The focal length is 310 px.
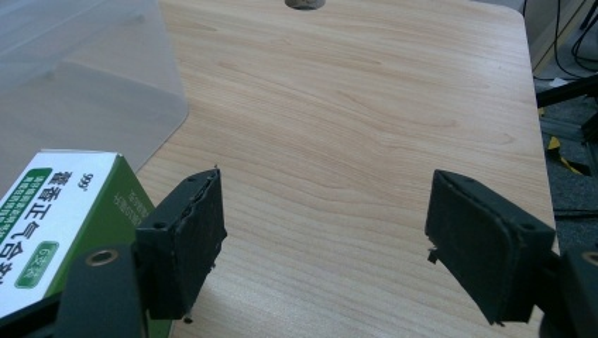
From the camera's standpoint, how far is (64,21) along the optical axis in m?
0.130

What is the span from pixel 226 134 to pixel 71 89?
0.337ft

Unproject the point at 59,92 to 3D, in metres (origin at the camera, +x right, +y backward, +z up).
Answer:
(-0.108, -0.138, 0.035)

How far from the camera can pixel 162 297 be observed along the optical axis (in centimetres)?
6.7

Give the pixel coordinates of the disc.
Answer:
(303, 3)

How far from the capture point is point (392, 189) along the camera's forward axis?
0.661 feet

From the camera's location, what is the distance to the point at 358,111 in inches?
9.76

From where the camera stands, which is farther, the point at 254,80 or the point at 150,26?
the point at 254,80

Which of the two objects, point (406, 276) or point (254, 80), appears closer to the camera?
point (406, 276)

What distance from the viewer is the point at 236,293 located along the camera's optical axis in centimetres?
15.9

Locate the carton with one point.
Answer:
[57,204]

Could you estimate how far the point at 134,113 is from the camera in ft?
0.617

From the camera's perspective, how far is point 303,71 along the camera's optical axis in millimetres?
283

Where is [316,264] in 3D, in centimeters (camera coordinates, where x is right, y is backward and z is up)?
(1.0, -17.0, -5.3)

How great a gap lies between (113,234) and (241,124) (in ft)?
0.506

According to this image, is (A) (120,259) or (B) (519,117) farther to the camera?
(B) (519,117)

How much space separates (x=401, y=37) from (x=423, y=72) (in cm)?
6.4

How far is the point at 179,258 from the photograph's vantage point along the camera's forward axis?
6.6 centimetres

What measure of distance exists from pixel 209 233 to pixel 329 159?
0.141 m
